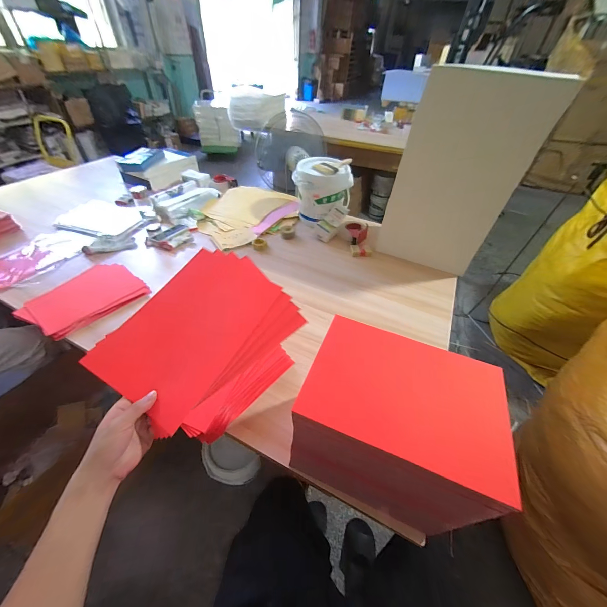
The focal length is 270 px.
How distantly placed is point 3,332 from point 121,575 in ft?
3.13

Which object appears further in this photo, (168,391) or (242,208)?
(242,208)

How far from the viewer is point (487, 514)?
0.37 metres

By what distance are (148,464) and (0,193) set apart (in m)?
1.97

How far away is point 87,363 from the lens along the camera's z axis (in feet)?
1.41

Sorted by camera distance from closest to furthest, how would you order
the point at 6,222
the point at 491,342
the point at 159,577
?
the point at 159,577 < the point at 6,222 < the point at 491,342

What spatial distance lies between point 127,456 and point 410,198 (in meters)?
1.13

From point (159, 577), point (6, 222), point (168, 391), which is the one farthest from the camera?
point (6, 222)

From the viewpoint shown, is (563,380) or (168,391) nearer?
(168,391)

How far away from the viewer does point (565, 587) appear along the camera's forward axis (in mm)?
892

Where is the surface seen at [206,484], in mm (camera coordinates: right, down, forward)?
(-433, 808, 1189)

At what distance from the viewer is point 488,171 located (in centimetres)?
87.0

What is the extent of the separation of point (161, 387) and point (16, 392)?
1096 mm

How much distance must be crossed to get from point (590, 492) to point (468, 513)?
2.409ft

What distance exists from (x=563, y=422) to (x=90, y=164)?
123.87 inches

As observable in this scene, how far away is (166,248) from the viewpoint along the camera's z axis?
113.1 centimetres

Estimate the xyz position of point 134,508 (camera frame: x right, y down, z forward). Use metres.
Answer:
(-0.659, 0.800, 1.037)

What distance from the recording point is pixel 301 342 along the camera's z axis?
83.8cm

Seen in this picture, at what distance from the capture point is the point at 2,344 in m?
0.92

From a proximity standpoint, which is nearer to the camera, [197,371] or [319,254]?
[197,371]

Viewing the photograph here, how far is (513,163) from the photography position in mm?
822

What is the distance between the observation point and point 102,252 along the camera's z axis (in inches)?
43.57

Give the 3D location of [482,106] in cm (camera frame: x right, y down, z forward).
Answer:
(52.8, -58.4, 78.8)
